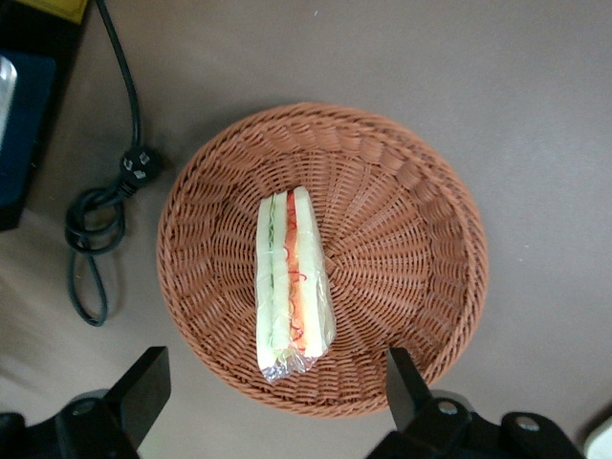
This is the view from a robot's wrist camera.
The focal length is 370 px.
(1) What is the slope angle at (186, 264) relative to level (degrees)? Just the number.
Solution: 57
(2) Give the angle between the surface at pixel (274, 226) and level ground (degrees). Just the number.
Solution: 48
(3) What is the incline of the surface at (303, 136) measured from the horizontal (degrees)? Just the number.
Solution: 58
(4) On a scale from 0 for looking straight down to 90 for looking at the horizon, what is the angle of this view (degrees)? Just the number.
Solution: 18
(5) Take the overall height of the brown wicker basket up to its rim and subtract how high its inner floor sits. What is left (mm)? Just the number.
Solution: 44
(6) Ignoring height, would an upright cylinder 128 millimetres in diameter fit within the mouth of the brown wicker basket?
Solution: yep
